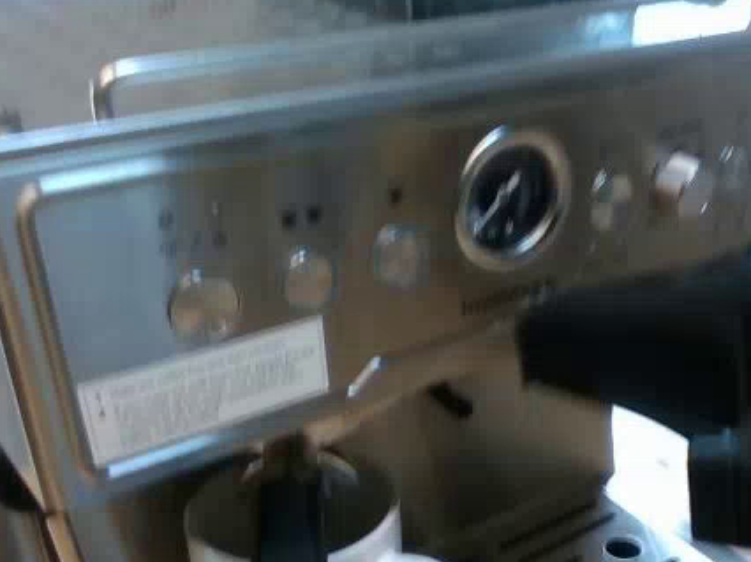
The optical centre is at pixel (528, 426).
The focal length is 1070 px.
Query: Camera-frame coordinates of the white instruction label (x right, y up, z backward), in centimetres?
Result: (-10.2, 0.5, -28.2)
